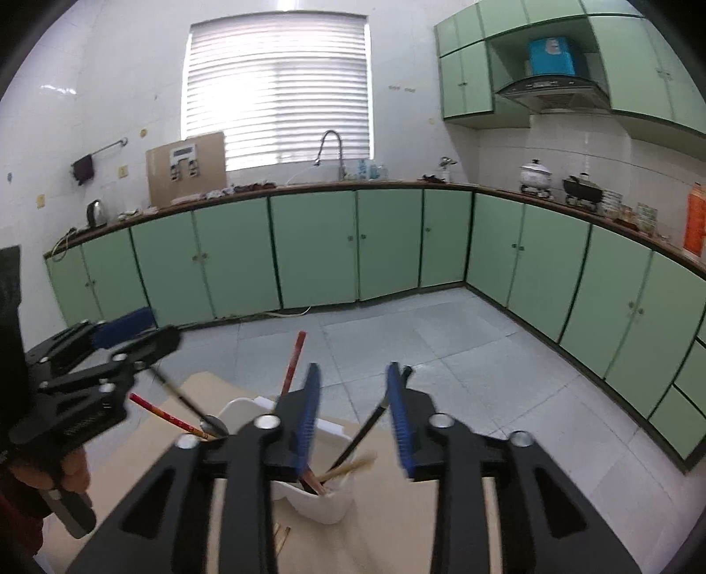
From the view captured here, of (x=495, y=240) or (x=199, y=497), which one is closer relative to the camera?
(x=199, y=497)

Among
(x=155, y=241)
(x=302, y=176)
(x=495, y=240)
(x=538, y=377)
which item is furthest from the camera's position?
(x=302, y=176)

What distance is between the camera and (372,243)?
5.261ft

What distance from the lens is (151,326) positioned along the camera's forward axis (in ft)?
0.58

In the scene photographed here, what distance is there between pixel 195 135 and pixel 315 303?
152.6cm

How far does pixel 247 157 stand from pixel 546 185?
206.1cm

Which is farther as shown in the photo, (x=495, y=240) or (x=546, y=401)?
(x=495, y=240)

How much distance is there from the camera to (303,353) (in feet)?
4.42

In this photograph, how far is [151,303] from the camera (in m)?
1.35

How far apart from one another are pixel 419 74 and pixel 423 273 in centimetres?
175.0

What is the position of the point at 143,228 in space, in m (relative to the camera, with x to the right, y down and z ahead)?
(-1.185, -0.406, 1.155)

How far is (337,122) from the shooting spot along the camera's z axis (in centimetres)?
172.2

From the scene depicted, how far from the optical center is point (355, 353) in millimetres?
1346

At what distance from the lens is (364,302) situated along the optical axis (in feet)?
5.99

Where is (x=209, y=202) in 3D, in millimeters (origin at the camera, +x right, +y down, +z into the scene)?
(-768, -526, 1239)

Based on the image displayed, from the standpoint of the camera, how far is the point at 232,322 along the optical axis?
160.6cm

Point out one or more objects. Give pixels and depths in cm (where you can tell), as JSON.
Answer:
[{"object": "spoon", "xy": [214, 426]}, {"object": "holder", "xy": [327, 504], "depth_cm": 18.7}]

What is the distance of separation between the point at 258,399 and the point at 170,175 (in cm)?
166.0
